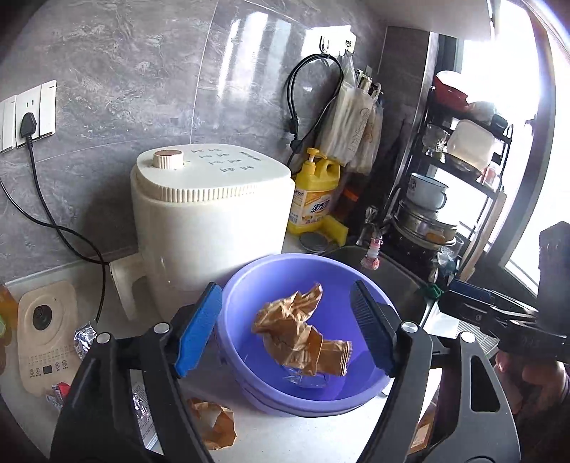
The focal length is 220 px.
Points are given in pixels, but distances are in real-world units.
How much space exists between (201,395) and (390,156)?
2.513ft

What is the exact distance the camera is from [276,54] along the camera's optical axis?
35.7 centimetres

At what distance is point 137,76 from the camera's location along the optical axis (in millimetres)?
225

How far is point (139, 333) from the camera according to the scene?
0.275 metres

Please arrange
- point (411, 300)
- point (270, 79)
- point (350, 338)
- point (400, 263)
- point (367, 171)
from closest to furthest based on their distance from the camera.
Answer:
point (350, 338) → point (270, 79) → point (411, 300) → point (400, 263) → point (367, 171)

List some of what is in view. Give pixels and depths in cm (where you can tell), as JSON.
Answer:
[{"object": "crumpled brown paper", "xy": [299, 335]}, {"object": "purple bucket", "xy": [249, 285], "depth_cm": 24.1}, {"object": "tabletop", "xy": [285, 438]}]

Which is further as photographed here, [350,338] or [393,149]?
[393,149]

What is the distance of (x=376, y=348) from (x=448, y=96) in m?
0.651

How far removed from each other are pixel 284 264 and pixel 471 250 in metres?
0.557

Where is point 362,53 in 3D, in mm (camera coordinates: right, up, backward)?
(241, 543, -489)

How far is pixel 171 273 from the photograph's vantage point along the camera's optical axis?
0.213 metres

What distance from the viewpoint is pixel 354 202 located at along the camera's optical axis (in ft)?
2.289

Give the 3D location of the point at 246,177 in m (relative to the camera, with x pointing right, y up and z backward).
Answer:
(-0.039, 0.053, -0.223)

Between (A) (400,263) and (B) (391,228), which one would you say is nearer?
(A) (400,263)

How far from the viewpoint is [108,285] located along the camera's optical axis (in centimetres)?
32.6

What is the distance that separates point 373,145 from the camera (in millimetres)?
596

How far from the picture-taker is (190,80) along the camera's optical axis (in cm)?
29.2

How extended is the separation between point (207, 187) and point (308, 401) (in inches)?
7.70
